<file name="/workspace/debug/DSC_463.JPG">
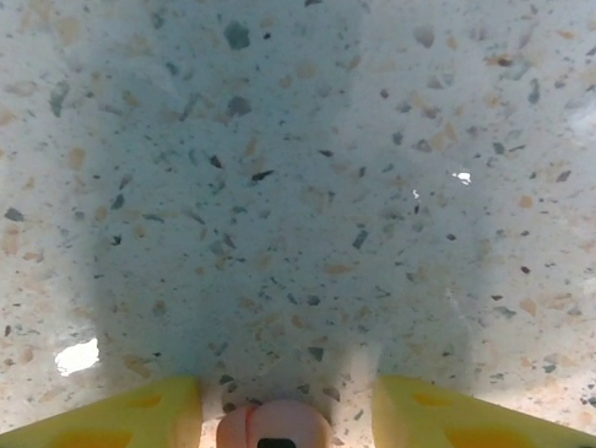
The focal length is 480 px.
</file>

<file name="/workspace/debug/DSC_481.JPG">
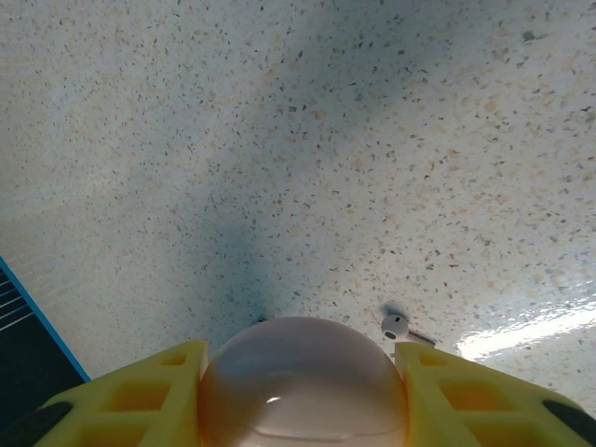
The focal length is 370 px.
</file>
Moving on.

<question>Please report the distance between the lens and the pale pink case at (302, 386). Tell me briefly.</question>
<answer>The camera is 7.2 centimeters from the pale pink case at (302, 386).</answer>
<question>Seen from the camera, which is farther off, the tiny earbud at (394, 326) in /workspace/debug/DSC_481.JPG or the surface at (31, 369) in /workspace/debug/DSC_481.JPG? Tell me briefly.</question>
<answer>It would be the surface at (31, 369) in /workspace/debug/DSC_481.JPG.</answer>
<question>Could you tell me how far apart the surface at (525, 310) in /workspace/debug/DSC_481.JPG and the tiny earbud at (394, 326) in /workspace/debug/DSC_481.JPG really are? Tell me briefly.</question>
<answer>Somewhere around 6.6 centimeters.</answer>
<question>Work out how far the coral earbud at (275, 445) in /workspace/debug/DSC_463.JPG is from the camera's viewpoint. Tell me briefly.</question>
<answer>Around 8.4 centimeters.</answer>
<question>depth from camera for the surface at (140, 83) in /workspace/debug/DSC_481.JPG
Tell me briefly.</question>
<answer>It's roughly 26.1 centimeters from the lens.</answer>
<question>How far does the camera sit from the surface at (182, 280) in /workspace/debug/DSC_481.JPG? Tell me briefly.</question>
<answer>The surface at (182, 280) in /workspace/debug/DSC_481.JPG sits about 32.9 centimeters away.</answer>
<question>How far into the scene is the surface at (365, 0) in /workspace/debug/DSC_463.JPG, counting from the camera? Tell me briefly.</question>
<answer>Its depth is about 7.0 centimeters.</answer>
